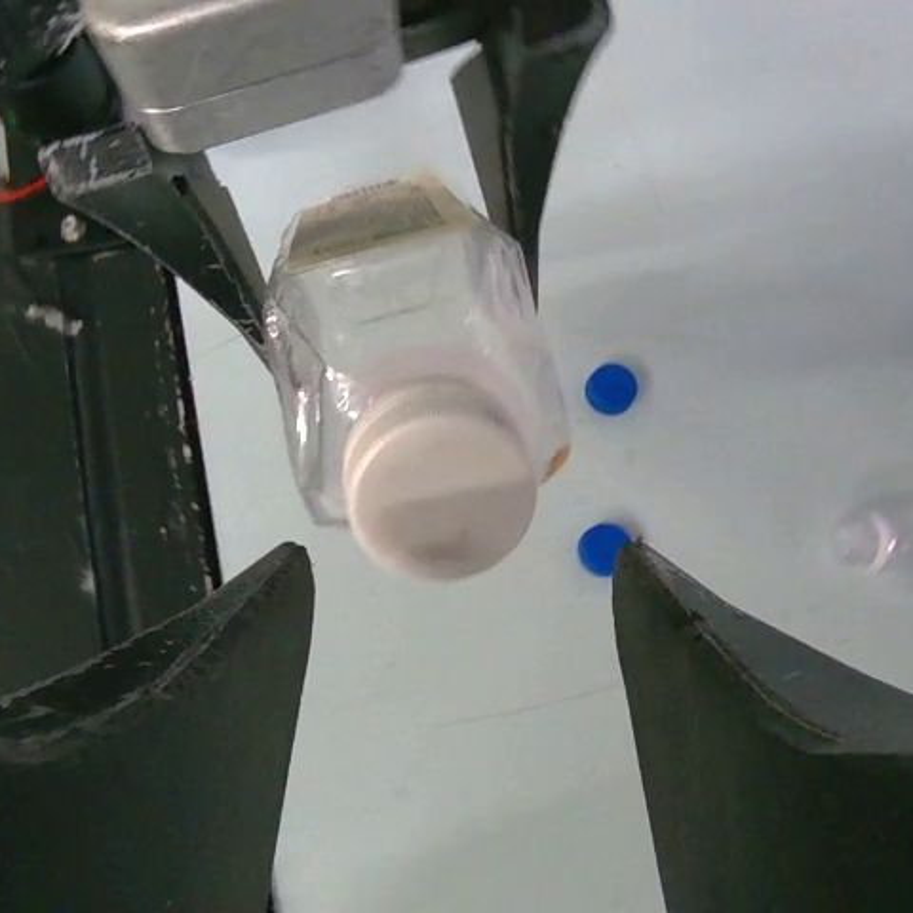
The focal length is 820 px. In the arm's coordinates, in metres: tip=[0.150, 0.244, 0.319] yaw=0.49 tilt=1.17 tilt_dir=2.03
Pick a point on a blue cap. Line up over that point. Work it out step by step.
Blue cap: at (609, 385)
Going straight down, the gripper lands at: (453, 574)
Error right in the image ≈ 0.107 m
Error up in the image ≈ 0.155 m
Image right, in the arm's axes = (cos(yaw), sin(yaw)) = (cos(0.49), sin(0.49)) = (0.882, 0.471)
Image up, in the arm's axes = (-sin(yaw), cos(yaw)) = (-0.471, 0.882)
Move = error right × image right + error up × image up = 0.107 × (0.882, 0.471) + 0.155 × (-0.471, 0.882) = (0.021, 0.187) m
Goal = tip + move = (0.150, 0.244) + (0.021, 0.187) = (0.171, 0.431) m
Length of the move = √(0.021² + 0.187²) = 0.188 m
Lined up before the move (within 0.02 m)? 0.188 ≥ 0.02, so no
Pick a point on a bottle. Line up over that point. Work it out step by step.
Bottle: at (419, 390)
Going straight down, the gripper lands at: (453, 574)
Error right in the image ≈ -0.008 m
Error up in the image ≈ 0.035 m
Image right, in the arm's axes = (cos(yaw), sin(yaw)) = (cos(0.49), sin(0.49)) = (0.882, 0.471)
Image up, in the arm's axes = (-sin(yaw), cos(yaw)) = (-0.471, 0.882)
Move = error right × image right + error up × image up = -0.008 × (0.882, 0.471) + 0.035 × (-0.471, 0.882) = (-0.024, 0.027) m
Goal = tip + move = (0.150, 0.244) + (-0.024, 0.027) = (0.126, 0.271) m
Length of the move = √((-0.024)² + 0.027²) = 0.036 m
Lined up before the move (within 0.02 m)? 0.036 ≥ 0.02, so no
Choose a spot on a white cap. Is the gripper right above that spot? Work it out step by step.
White cap: at (442, 484)
Going straight down, the gripper lands at: (453, 574)
Error right in the image ≈ -0.003 m
Error up in the image ≈ 0.016 m
Image right, in the arm's axes = (cos(yaw), sin(yaw)) = (cos(0.49), sin(0.49)) = (0.882, 0.471)
Image up, in the arm's axes = (-sin(yaw), cos(yaw)) = (-0.471, 0.882)
Move = error right × image right + error up × image up = -0.003 × (0.882, 0.471) + 0.016 × (-0.471, 0.882) = (-0.010, 0.013) m
Goal = tip + move = (0.150, 0.244) + (-0.010, 0.013) = (0.140, 0.257) m
Length of the move = √((-0.010)² + 0.013²) = 0.016 m
Lined up (within 0.02 m)? 0.016 < 0.02, so yes
